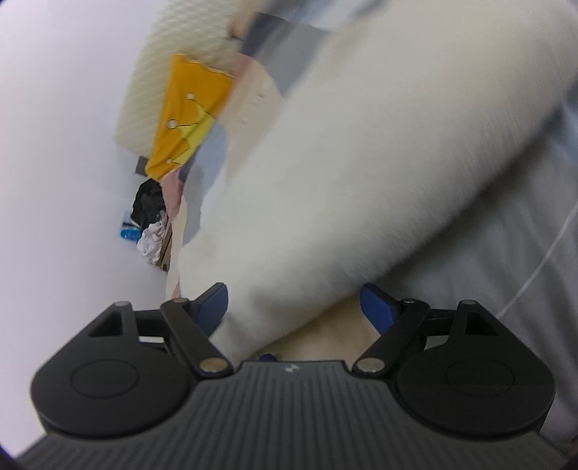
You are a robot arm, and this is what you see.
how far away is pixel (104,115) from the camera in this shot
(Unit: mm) 1124
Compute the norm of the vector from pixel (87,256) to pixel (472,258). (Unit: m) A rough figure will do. 1.68
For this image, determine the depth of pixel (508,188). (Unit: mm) 109
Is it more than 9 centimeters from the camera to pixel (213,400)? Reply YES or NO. NO
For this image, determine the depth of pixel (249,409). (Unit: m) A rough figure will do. 0.04
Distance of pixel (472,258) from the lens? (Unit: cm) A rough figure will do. 12
